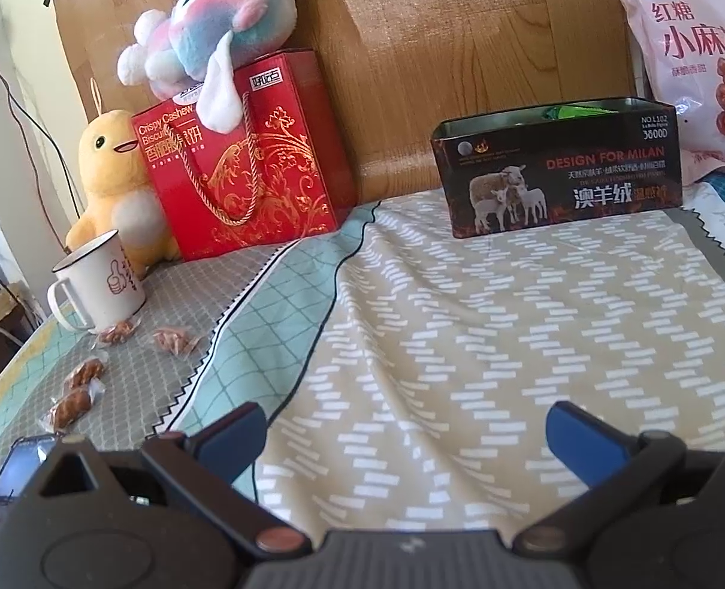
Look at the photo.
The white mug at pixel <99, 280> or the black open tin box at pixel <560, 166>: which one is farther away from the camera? The white mug.
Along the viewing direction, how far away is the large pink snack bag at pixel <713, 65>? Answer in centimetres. About 26.3 cm.
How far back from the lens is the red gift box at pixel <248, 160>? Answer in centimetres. About 44.5 cm.
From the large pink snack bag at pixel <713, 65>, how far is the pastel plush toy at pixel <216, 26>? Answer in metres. About 0.453 m.
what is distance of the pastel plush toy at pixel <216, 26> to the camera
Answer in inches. About 13.6 in.
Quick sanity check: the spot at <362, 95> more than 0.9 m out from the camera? No.
